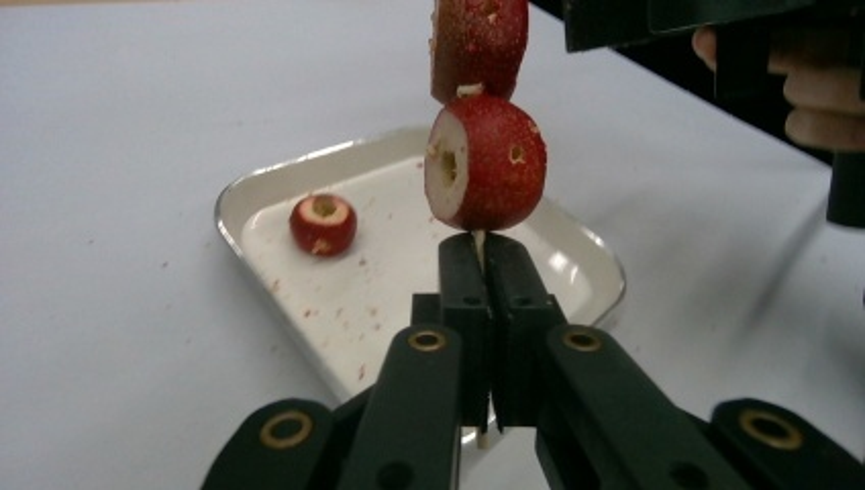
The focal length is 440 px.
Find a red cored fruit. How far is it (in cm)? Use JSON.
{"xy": [484, 162], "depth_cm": 7.9}
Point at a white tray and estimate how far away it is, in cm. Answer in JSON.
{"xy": [341, 297], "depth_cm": 18.7}
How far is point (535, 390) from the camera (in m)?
0.073
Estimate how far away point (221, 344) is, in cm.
16.5
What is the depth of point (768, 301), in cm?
25.2
